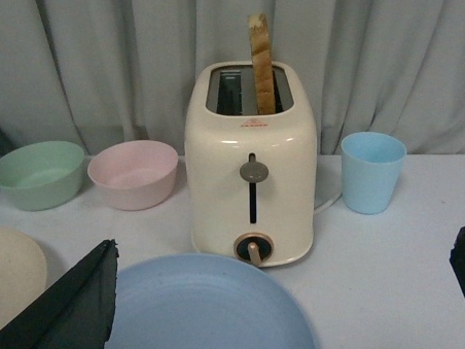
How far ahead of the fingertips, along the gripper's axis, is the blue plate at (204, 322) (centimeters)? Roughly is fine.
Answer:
17 cm.
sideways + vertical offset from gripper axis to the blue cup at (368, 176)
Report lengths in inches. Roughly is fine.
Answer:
6 in right / 8 in down.
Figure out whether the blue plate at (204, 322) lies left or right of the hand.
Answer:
Left.
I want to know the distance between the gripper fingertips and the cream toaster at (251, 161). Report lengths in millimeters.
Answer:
253 mm.
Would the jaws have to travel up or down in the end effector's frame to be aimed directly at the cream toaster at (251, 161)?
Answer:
Down.
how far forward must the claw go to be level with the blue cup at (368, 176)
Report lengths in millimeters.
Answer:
322 mm.
